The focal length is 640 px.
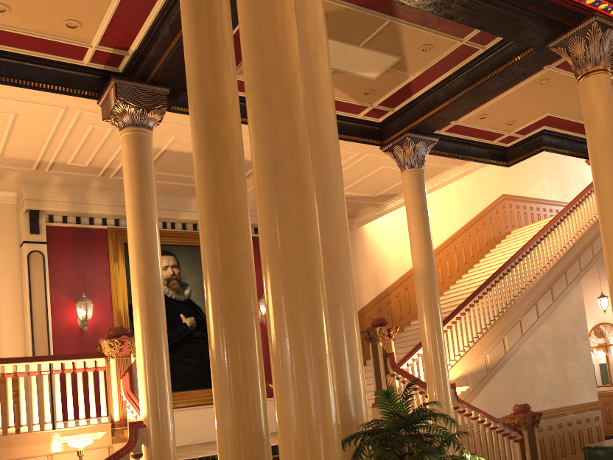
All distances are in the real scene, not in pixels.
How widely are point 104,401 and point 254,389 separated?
4557mm

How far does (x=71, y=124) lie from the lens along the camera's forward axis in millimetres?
9507

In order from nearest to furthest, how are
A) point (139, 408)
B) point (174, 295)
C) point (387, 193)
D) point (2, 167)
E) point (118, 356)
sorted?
point (139, 408) → point (118, 356) → point (2, 167) → point (174, 295) → point (387, 193)

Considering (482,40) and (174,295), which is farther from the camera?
(174,295)

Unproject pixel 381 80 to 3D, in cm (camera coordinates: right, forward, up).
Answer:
(99, 895, 197)

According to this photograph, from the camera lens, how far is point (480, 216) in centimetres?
1820

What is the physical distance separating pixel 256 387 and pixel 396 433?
0.96 meters

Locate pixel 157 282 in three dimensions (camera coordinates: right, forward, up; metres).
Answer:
(-1.66, 7.31, -0.60)

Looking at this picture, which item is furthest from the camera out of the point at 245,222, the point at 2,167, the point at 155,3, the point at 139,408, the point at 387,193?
the point at 387,193

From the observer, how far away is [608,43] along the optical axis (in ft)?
24.4

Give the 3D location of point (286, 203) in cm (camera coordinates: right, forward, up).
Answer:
(-11, 362, 14)

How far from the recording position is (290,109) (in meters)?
3.78

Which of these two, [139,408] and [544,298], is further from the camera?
[544,298]

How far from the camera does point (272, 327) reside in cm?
351

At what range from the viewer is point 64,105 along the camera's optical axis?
29.6 feet

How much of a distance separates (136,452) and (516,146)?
8357mm

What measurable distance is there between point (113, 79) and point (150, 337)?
2.88 meters

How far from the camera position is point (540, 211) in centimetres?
1974

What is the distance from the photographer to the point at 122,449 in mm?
6696

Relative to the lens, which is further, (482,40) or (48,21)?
(482,40)

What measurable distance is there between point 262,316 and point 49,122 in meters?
5.74

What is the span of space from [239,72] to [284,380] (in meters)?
5.75

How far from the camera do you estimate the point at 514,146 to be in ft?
38.2
